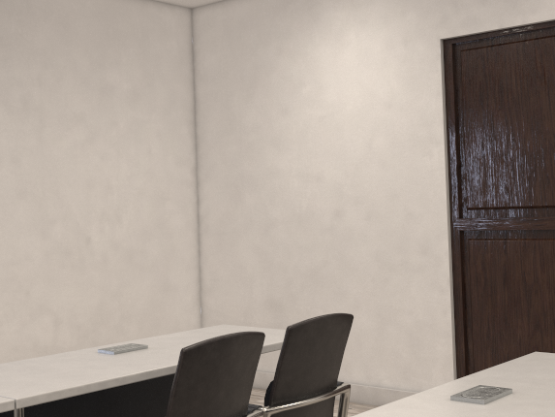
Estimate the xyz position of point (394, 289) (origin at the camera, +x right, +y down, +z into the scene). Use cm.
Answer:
(76, 52, 565)

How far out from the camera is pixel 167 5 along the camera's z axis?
657 cm

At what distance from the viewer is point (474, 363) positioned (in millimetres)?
5364

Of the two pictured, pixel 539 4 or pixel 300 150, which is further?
pixel 300 150

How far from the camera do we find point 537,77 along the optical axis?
507 cm

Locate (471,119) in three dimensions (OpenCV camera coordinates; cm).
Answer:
(119, -55, 533)

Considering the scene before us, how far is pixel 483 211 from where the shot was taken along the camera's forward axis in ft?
17.4

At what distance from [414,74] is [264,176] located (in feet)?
4.62

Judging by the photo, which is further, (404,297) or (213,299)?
(213,299)

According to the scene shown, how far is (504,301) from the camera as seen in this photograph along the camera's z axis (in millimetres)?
5230

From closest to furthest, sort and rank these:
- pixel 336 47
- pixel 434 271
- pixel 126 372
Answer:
pixel 126 372
pixel 434 271
pixel 336 47

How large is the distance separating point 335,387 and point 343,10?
3.32 metres

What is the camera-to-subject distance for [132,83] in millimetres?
6273

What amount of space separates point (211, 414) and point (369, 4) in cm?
375

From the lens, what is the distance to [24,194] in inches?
218

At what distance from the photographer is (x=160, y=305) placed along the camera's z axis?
644cm

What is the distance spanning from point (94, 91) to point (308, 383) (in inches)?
140

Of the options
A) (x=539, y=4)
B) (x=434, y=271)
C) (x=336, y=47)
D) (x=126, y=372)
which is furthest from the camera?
(x=336, y=47)

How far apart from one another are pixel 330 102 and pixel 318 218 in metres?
0.81

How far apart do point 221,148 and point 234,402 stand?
402 cm

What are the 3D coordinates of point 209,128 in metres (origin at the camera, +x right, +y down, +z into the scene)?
(-0.53, -0.62, 6.68)

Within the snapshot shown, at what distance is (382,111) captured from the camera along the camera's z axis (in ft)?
18.6
